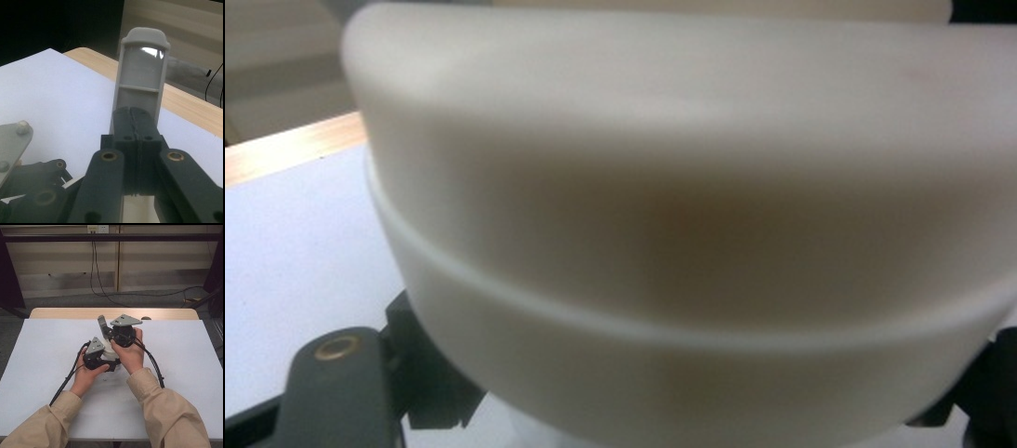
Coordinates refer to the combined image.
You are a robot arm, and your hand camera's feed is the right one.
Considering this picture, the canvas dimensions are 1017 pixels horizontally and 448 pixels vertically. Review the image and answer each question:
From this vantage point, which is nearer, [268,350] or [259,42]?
[268,350]

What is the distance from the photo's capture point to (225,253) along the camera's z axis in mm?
172

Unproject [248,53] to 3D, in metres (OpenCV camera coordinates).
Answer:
(-0.949, -0.436, 1.027)

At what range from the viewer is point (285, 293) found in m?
0.157

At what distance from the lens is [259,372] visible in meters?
0.131

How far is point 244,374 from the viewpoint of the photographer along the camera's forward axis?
13.0 cm

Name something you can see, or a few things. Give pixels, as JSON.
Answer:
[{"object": "white container", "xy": [674, 231]}]

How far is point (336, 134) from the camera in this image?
0.997ft

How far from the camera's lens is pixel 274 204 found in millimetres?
200

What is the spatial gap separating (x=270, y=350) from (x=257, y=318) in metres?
0.019

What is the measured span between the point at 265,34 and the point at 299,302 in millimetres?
1298

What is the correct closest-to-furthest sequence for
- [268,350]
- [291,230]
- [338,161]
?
[268,350]
[291,230]
[338,161]

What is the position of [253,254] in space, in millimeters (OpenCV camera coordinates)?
(-157, 13, 172)

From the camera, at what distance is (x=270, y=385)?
128 mm

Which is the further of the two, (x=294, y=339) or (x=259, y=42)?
(x=259, y=42)

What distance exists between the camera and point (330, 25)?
113.5 centimetres

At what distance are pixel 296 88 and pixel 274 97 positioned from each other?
0.059 m

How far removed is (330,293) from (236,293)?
3.4 centimetres
